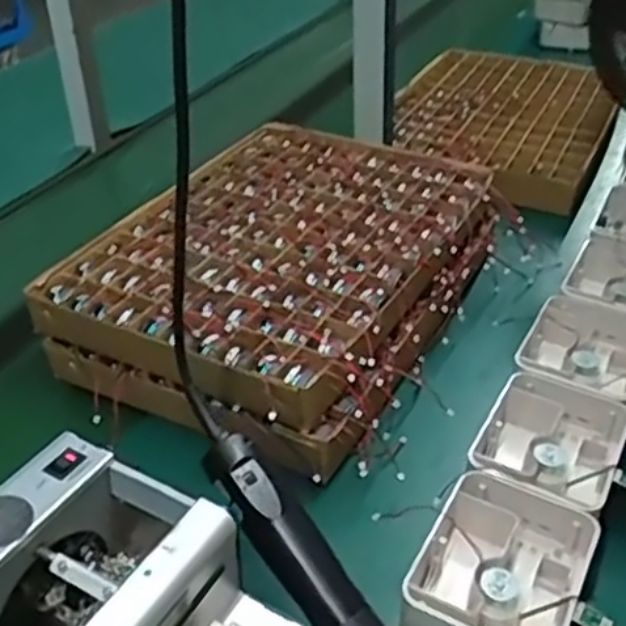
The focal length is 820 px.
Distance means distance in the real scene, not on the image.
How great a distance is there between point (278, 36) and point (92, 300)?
28.40 inches

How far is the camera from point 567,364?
0.71 metres

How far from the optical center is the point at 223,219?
0.80 meters

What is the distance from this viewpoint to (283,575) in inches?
19.62

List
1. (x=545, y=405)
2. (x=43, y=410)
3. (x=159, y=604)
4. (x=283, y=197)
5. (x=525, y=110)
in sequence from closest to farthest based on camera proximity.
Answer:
1. (x=159, y=604)
2. (x=545, y=405)
3. (x=43, y=410)
4. (x=283, y=197)
5. (x=525, y=110)

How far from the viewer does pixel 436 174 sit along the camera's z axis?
34.07 inches

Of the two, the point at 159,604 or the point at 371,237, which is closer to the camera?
the point at 159,604

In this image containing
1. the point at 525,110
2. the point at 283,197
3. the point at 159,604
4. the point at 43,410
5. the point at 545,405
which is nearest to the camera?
the point at 159,604

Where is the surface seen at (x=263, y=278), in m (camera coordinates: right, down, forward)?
(-0.043, -0.031, 0.718)

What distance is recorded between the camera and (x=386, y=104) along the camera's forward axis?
3.144ft

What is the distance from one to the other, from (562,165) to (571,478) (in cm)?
48.4

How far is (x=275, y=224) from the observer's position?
2.602 feet

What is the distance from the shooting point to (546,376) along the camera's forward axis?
2.238 ft

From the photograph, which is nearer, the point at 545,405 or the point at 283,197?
the point at 545,405

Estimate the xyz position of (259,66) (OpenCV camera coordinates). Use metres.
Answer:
(-0.089, -0.415, 1.360)

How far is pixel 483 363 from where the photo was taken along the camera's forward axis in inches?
29.96

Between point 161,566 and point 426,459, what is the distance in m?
0.32

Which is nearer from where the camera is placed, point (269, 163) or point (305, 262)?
point (305, 262)

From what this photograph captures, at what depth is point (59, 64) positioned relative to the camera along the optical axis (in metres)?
1.11

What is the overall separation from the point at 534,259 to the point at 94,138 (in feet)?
2.15

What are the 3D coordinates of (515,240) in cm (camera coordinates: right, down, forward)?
(21.0, -7.6, 85.4)

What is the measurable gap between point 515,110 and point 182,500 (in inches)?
32.94

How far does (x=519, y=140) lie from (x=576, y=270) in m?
0.27
